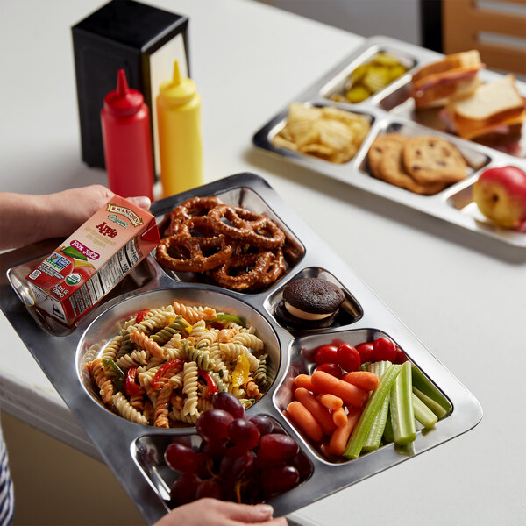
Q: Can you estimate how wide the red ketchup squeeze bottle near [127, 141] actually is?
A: ~1.8 inches
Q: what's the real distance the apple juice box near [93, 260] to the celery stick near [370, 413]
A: ~10.4 inches
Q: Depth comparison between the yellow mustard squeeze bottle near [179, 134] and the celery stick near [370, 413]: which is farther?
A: the yellow mustard squeeze bottle
